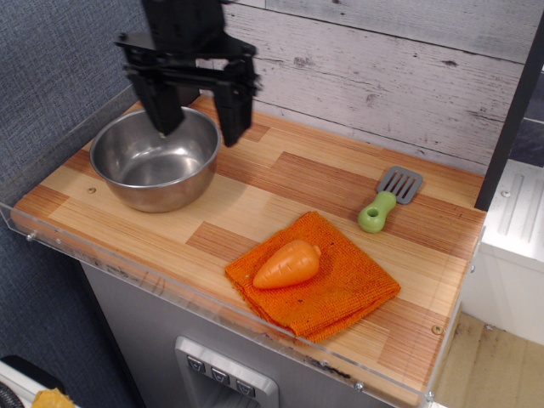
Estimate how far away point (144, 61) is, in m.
0.342
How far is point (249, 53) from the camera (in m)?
0.303
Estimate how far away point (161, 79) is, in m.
0.346
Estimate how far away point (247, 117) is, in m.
0.355
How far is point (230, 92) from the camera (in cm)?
31.5
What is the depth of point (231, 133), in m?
0.339
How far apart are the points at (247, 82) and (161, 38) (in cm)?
5.9
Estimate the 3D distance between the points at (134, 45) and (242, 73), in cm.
7.4
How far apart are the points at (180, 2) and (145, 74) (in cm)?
6.4
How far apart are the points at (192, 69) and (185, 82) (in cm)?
0.9
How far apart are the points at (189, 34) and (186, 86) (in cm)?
4.1
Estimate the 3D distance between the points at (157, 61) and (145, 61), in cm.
1.2
